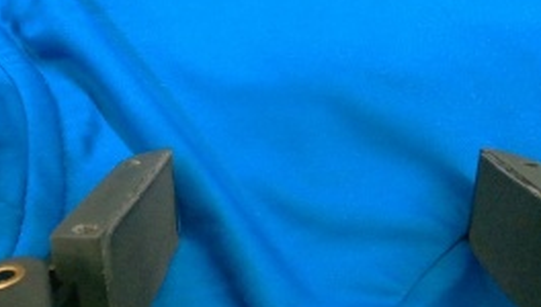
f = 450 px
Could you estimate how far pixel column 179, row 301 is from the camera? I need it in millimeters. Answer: ~96 millimetres
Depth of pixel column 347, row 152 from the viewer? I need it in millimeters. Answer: ~113 millimetres
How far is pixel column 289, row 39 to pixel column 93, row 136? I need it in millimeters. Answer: ~60 millimetres
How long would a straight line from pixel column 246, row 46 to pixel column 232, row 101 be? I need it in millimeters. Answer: ~20 millimetres
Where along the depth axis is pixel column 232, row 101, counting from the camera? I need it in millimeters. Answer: ~120 millimetres
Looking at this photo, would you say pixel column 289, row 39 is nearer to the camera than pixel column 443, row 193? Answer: no
